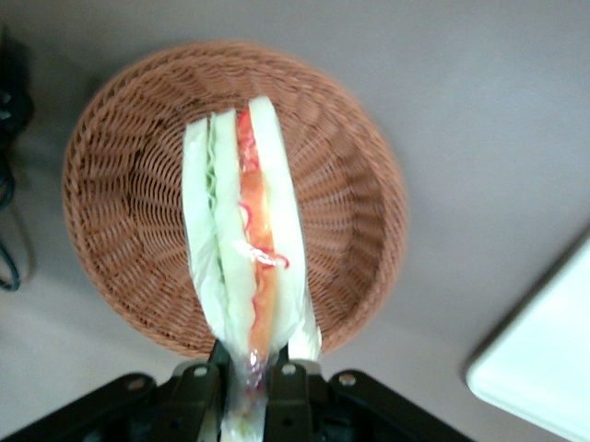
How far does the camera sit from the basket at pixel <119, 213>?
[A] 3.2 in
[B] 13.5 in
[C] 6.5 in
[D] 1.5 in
[B]
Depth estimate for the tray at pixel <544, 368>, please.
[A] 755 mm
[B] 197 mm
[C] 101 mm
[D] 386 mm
[D]
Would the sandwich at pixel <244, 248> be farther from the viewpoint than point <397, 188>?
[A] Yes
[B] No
[B]
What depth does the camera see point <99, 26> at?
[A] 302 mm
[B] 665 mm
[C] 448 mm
[A]
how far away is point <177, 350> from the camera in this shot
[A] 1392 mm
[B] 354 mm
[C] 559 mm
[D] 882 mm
[B]
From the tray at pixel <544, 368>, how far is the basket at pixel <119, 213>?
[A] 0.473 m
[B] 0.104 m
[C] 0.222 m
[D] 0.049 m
[A]
